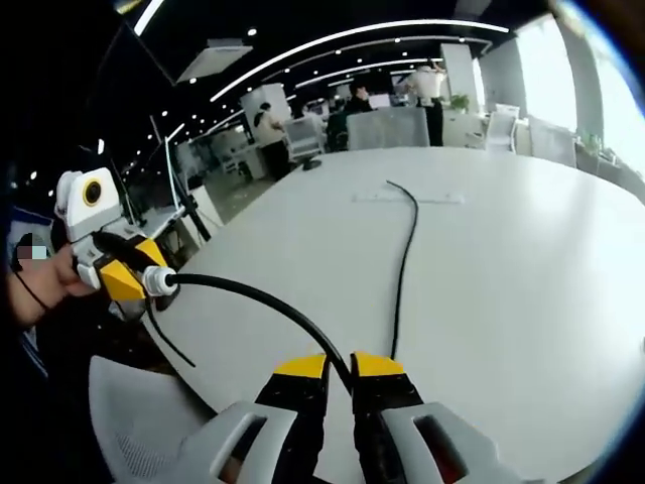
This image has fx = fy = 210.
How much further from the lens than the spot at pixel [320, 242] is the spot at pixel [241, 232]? About 15.7 centimetres.
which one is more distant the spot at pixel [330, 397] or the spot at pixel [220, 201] The farther one is the spot at pixel [220, 201].
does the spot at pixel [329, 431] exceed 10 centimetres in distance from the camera yes
